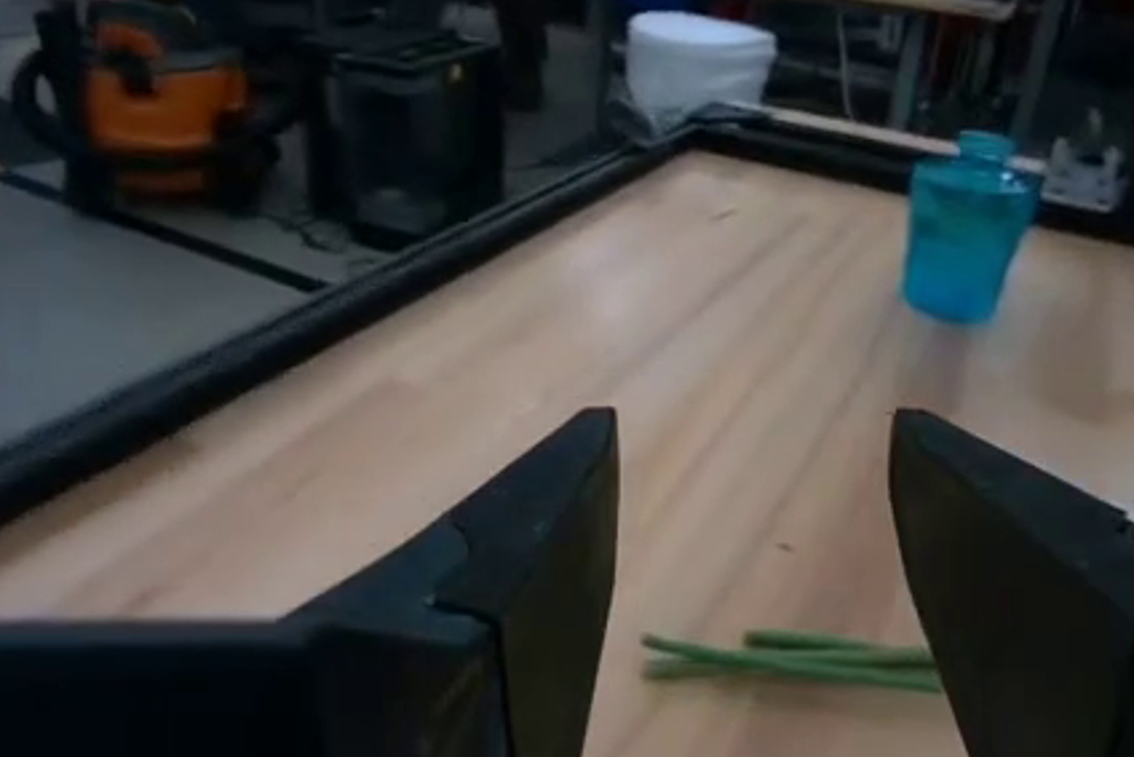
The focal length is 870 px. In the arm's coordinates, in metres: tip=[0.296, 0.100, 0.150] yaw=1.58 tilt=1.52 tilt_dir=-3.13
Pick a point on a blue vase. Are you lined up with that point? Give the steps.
Blue vase: at (966, 226)
Spot straight below the gripper: below the image
Gap right in the image ≈ 0.144 m
Gap up in the image ≈ 0.351 m
Image right, in the arm's axes = (cos(yaw), sin(yaw)) = (cos(1.58), sin(1.58)) = (-0.009, 1.000)
Image up, in the arm's axes = (-sin(yaw), cos(yaw)) = (-1.000, -0.009)
Move = gap right × image right + gap up × image up = 0.144 × (-0.009, 1.000) + 0.351 × (-1.000, -0.009) = (-0.352, 0.141) m
Goal = tip + move = (0.296, 0.100) + (-0.352, 0.141) = (-0.056, 0.241) m
Distance to move = √((-0.352)² + 0.141²) = 0.379 m
Lined up (within 0.02 m)? 0.379 ≥ 0.02, so no
